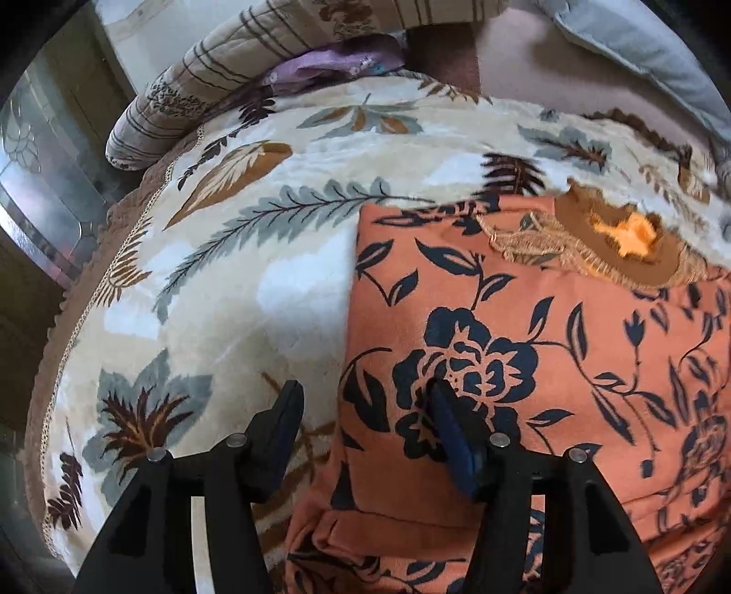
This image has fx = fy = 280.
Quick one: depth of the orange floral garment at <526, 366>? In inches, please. Roughly 4.4 in
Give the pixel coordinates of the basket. I don't see any basket in this image.
